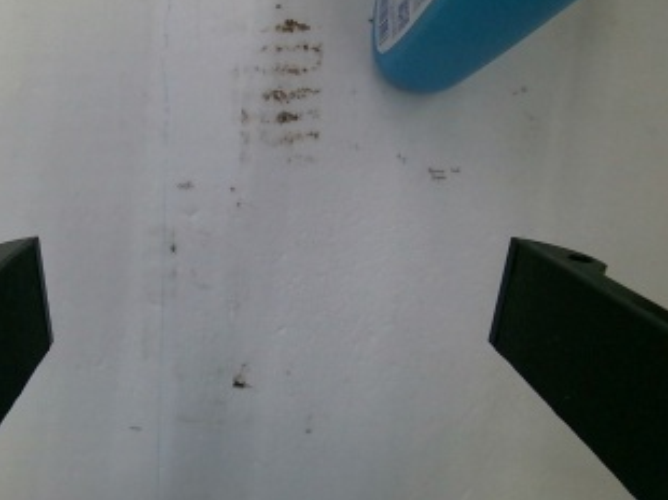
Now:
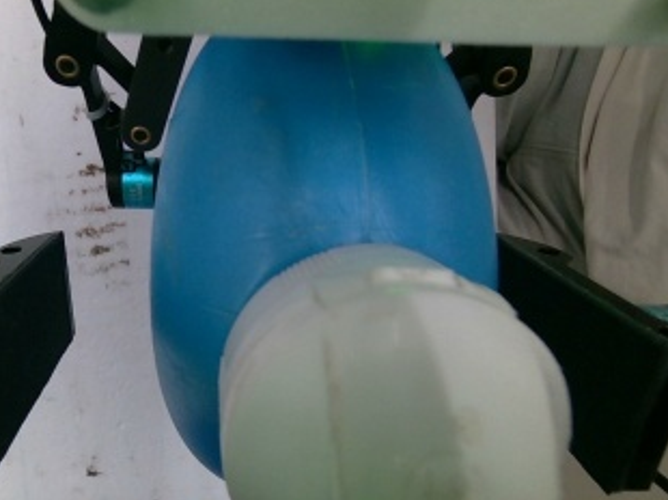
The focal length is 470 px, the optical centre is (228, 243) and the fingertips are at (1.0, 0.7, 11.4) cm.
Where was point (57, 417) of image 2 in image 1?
[208, 310]
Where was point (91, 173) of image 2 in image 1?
[289, 29]
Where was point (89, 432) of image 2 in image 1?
[243, 332]
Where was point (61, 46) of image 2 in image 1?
out of view
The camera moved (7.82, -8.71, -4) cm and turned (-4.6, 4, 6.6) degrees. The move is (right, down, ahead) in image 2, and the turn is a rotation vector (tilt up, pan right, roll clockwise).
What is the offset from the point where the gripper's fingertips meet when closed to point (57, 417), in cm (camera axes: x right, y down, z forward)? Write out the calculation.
Match in image 1: (208, 310)
Lens distortion: small
Without the rotation = (208, 310) rotated by (4.6, -4, -6.6) degrees = (181, 276)
Disparity in y = 276 - 417 = -141 px
Pixels from centre = 276 - 243 = 33 px
Depth = (focal length × move down - pixels from centre × move ahead) / disparity = (470 × (-8.71) - 33 × (-4)) / (-141) = (-4093.7 - (-132)) / (-141) = -3961.7 / (-141) = 28.1 cm
Right of the camera = (x - centre x) × depth / focal length = (57 - 228) × 28.1 / 470 = -10.2 cm
Down from the camera = (y - centre y) × depth / focal length = (417 - 243) × 28.1 / 470 = 10.4 cm
Offset = (right, down, depth) - fingertips = (-10.2, 10.4, 28.1) - (1.0, 0.7, 11.4) = (-11.2, 9.7, 16.7) cm
Is that point where the fingertips would close? no
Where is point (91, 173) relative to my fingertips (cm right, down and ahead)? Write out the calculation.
Match in image 1: (289, 29)
Lens distortion: small
Without the rotation = (289, 29) rotated by (4.6, -4, -6.6) degrees = (230, -21)
Disparity in y = -21 - 173 = -194 px
Pixels from centre = -21 - 243 = -264 px
Depth = (focal length × move down - pixels from centre × move ahead) / disparity = (470 × (-8.71) - (-264) × (-4)) / (-194) = (-4093.7 - 1056) / (-194) = -5149.7 / (-194) = 26.5 cm
Right of the camera = (x - centre x) × depth / focal length = (91 - 228) × 26.5 / 470 = -7.7 cm
Down from the camera = (y - centre y) × depth / focal length = (173 - 243) × 26.5 / 470 = -3.9 cm
Offset = (right, down, depth) - fingertips = (-7.7, -3.9, 26.5) - (1.0, 0.7, 11.4) = (-8.7, -4.6, 15.1) cm
Is that point where the fingertips would close? no
